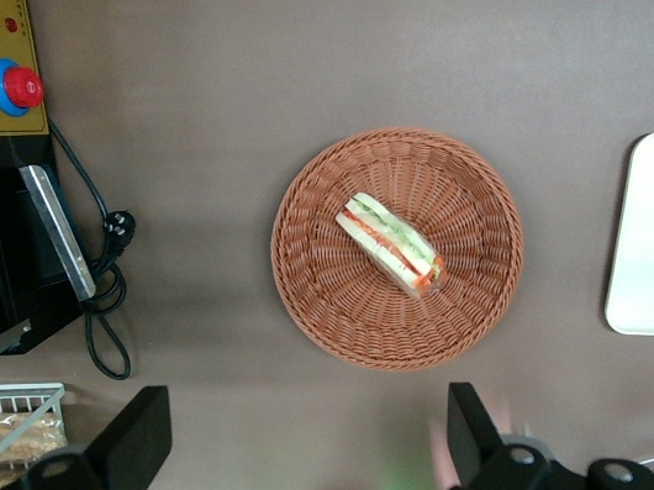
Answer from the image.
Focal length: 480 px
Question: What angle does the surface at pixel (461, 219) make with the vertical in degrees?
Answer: 87

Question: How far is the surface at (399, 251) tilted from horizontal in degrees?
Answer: 52

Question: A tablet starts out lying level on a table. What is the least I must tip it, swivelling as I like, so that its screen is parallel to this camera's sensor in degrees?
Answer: 15

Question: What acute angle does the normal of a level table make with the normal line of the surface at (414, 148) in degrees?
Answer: 59

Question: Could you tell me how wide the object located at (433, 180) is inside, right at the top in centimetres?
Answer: 27.6

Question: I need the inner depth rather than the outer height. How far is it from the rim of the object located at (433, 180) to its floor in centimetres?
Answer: 4.3

